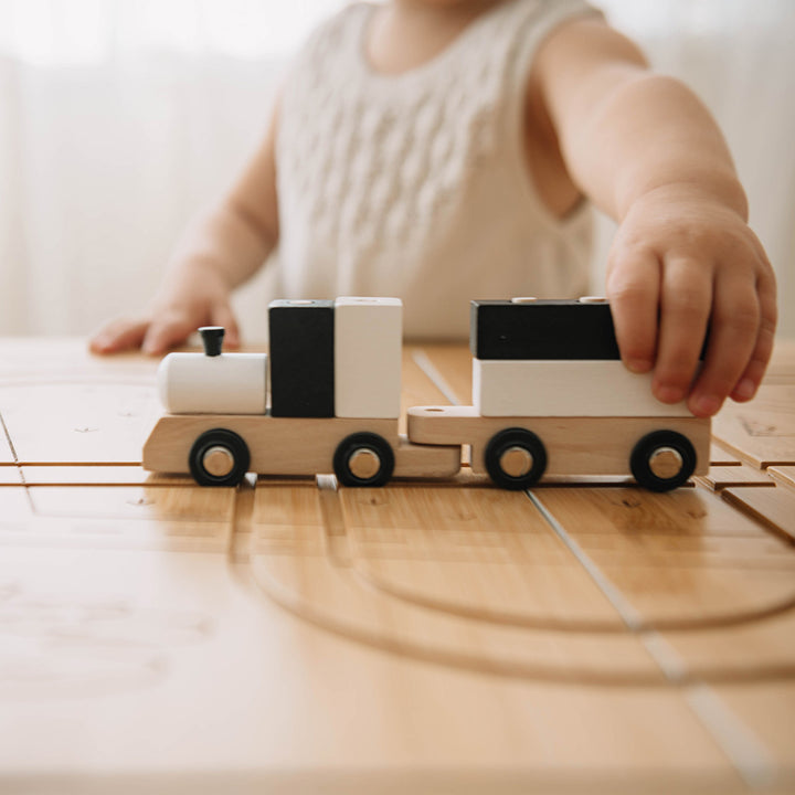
Euclidean the wooden toy train at pixel (360, 382)–the white rectangular block at pixel (565, 390): 3in.
the black rectangular block at pixel (542, 330) distance from lens: 19in.
which farther the wooden toy train at pixel (360, 382) vs the surface at (664, 560): The wooden toy train at pixel (360, 382).
the surface at (546, 633) vs the white rectangular block at pixel (565, 390) closest: The surface at (546, 633).
deeper of the surface at (322, 615) and the surface at (294, 463): The surface at (294, 463).
